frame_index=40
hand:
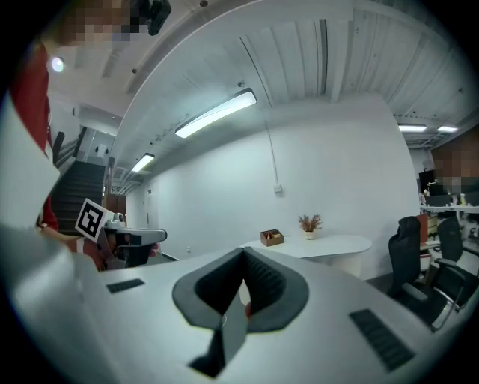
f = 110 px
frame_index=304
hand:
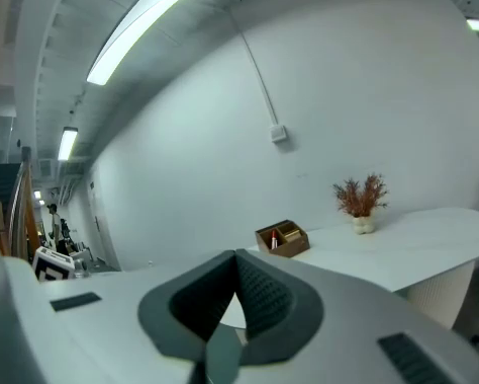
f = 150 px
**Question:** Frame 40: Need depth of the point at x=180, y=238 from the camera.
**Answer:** Its depth is about 2.08 m.

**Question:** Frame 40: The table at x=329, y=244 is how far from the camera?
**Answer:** Looks like 0.77 m.

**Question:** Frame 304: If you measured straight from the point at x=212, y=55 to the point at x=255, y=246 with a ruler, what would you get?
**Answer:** It comes to 1.44 m.

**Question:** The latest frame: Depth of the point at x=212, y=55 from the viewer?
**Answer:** Roughly 0.93 m from the viewpoint.

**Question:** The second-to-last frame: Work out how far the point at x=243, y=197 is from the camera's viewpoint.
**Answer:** About 1.56 m.

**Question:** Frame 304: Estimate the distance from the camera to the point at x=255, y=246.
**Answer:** The depth is 0.88 m.

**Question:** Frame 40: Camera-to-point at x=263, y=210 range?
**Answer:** Approximately 1.41 m.

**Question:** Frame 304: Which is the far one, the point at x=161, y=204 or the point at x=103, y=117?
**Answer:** I think the point at x=103, y=117.

